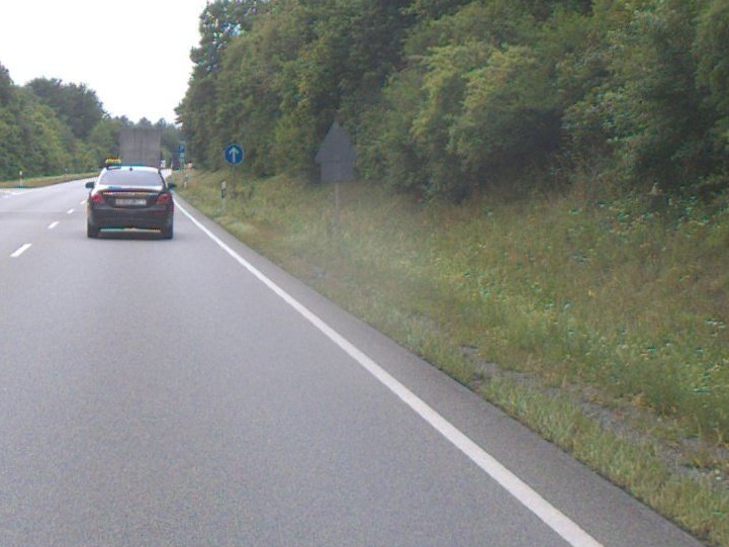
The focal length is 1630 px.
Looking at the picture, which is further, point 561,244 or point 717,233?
point 561,244

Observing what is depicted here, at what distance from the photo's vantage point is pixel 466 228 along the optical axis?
30.2 m

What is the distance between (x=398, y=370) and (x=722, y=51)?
8789 mm

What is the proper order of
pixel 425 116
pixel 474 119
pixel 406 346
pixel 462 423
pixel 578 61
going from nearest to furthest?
pixel 462 423, pixel 406 346, pixel 578 61, pixel 474 119, pixel 425 116

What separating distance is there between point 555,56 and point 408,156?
8.87 metres

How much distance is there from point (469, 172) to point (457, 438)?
2471 centimetres

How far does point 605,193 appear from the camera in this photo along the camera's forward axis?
84.4 ft

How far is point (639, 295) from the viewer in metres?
18.5

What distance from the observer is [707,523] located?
735cm

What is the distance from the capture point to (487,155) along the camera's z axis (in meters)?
31.1

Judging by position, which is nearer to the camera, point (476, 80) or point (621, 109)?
point (621, 109)

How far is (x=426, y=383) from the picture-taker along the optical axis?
12019 millimetres

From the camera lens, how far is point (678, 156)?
73.3 feet

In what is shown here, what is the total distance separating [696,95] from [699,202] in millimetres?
1498

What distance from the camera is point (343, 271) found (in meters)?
24.8

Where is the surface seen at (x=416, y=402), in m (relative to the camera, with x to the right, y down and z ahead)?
(0.32, 0.80, 10.85)

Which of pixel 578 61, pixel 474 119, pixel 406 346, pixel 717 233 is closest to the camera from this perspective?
pixel 406 346

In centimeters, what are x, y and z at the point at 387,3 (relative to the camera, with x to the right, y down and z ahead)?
(65, -721, 4581)

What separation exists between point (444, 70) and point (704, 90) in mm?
11609

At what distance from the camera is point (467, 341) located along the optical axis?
50.8 ft

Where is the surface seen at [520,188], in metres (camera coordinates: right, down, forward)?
(2.83, -1.49, 30.38)

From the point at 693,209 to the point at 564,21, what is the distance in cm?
997

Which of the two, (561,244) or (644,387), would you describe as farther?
(561,244)
